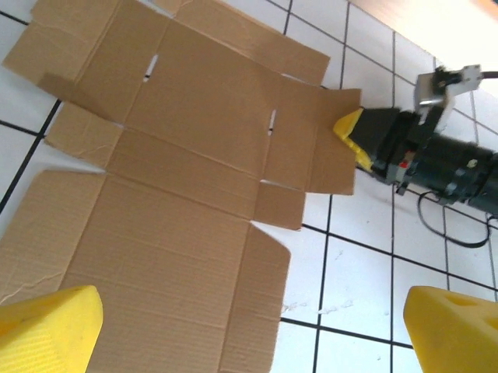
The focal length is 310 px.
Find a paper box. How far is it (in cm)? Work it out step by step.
Position in the image: (179, 179)
Opposite edges: (32, 183), (351, 190)
Size in pixels = √((351 − 32)² + (190 − 183)²) = 319 px
Physical size ≈ 30.1 cm
Distance = focal length × physical size / size in pixels = 310 × 30.1 / 319 = 29.3 cm
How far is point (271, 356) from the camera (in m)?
0.284
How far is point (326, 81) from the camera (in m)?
0.427
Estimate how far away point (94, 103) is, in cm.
28.6
